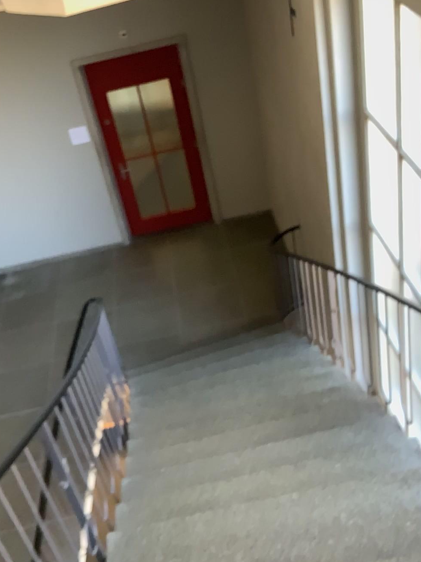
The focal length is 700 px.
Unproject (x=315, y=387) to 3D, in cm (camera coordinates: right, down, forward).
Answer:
(72, 73, 484)

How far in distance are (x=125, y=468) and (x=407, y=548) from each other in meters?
1.83

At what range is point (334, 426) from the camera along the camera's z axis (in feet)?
13.5

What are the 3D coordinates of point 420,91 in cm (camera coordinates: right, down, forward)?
(93, -84, 310)

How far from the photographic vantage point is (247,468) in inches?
149

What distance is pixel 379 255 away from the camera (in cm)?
464

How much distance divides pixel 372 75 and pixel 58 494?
3139mm

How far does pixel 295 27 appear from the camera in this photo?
487 centimetres

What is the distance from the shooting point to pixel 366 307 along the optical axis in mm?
4543

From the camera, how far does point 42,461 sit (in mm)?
2647

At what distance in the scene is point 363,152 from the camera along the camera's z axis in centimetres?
471

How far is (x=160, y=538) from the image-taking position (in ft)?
10.5

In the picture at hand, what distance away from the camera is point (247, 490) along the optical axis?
138 inches

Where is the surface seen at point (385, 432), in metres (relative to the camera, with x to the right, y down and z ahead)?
(0.96, 0.83, 3.87)
